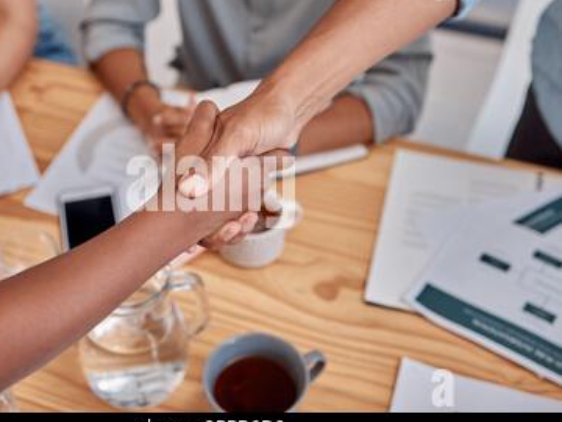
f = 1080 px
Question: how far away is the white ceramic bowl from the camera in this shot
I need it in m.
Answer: 1.30

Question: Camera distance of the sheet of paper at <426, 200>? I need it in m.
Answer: 1.40

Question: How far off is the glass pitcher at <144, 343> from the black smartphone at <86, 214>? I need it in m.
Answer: 0.21

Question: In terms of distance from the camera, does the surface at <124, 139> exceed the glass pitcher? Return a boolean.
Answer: true

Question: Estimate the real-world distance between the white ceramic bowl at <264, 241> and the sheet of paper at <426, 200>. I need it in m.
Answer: 0.24

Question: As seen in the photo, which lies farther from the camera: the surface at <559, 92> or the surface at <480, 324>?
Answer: surface at <559, 92>

